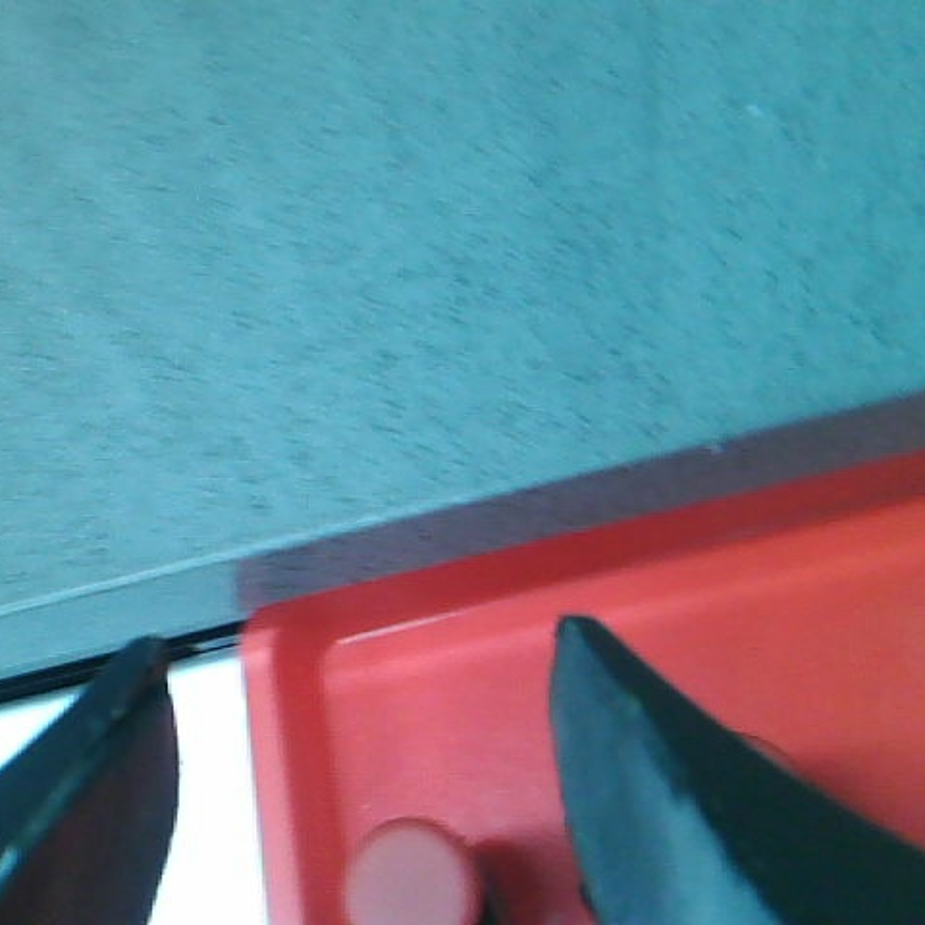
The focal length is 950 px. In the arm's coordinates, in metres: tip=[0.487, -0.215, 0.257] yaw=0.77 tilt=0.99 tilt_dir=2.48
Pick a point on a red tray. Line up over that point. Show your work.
Red tray: at (804, 606)
Spot straight below the gripper: (497, 908)
Gap right in the picture ≈ 0.111 m
Gap up in the picture ≈ 0.106 m
Picture right, in the arm's axes = (cos(yaw), sin(yaw)) = (cos(0.77), sin(0.77)) = (0.718, 0.696)
Picture up, in the arm's axes = (-sin(yaw), cos(yaw)) = (-0.696, 0.718)
Move = gap right * picture right + gap up * picture up = 0.111 * (0.718, 0.696) + 0.106 * (-0.696, 0.718) = (0.006, 0.153) m
Target = tip + move = (0.487, -0.215) + (0.006, 0.153) = (0.493, -0.062) m
Distance to move = sqrt(0.006^2 + 0.153^2) = 0.153 m
Lined up already (within 0.02 m)? 0.153 >= 0.02, so no
